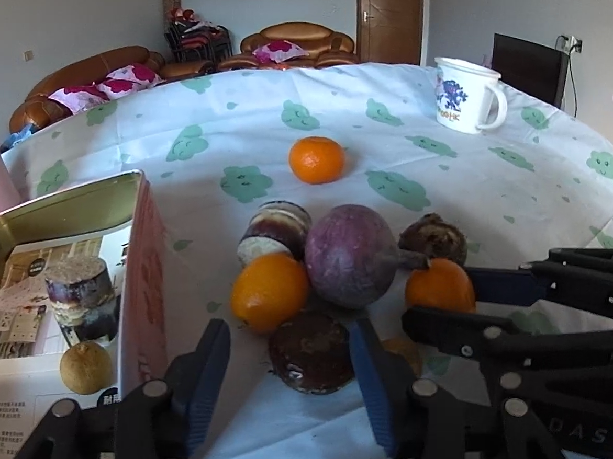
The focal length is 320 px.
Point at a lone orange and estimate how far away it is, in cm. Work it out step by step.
Location: (316, 160)
Edges: (288, 160), (345, 160)
Size in pixels = 345 - 288 = 57 px
Real size ≈ 4.7 cm
Depth = focal length · real size / size in pixels = 320 · 4.7 / 57 = 26.4 cm
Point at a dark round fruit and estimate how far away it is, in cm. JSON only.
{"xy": [313, 352], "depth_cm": 12.0}
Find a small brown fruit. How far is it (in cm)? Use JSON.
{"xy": [86, 368], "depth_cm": 12.0}
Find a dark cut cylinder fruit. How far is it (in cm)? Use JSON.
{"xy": [80, 297], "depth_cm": 13.1}
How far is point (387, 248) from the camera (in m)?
0.14
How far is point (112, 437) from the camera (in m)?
0.06
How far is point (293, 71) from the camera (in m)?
0.41
